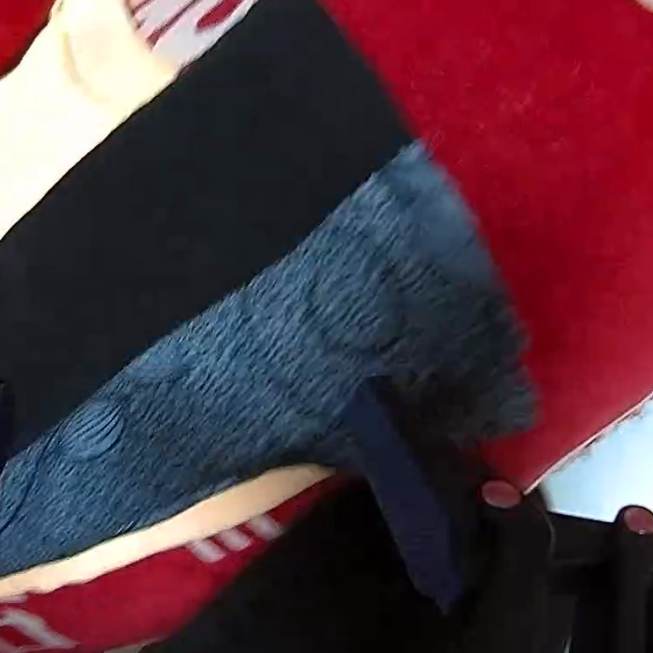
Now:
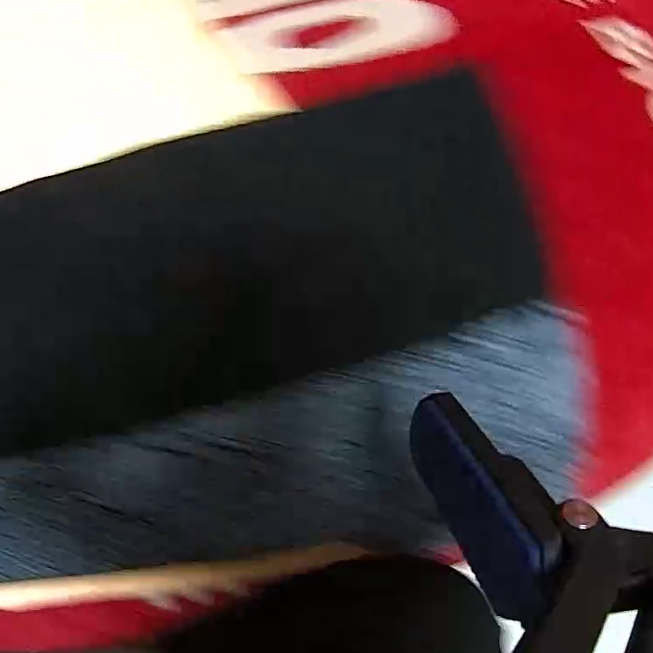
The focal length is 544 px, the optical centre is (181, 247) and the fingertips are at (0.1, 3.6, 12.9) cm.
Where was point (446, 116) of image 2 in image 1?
[287, 30]
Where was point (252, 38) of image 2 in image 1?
[178, 36]
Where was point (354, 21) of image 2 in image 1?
out of view
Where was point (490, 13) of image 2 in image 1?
out of view
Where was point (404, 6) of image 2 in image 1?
out of view
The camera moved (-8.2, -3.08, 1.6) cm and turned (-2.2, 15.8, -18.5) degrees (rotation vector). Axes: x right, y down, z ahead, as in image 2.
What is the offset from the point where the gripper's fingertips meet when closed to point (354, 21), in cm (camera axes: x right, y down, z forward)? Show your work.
Match in image 1: out of view, so can't triangulate
Depth by eye: about 26.3 cm
Right of the camera: about 9.3 cm
Down from the camera: about -12.1 cm
From the fingertips = (right, down, depth) - fingertips = (9.3, -12.1, 26.3) - (0.1, 3.6, 12.9) = (9.2, -15.7, 13.4) cm
Would closing now pinch that exact spot? no
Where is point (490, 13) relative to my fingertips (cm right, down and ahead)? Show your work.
Match in image 1: out of view, so can't triangulate
Depth by eye: about 24.0 cm
Right of the camera: about 16.8 cm
Down from the camera: about -12.7 cm
From the fingertips = (right, down, depth) - fingertips = (16.8, -12.7, 24.0) - (0.1, 3.6, 12.9) = (16.7, -16.3, 11.1) cm
Would closing now pinch that exact spot? no
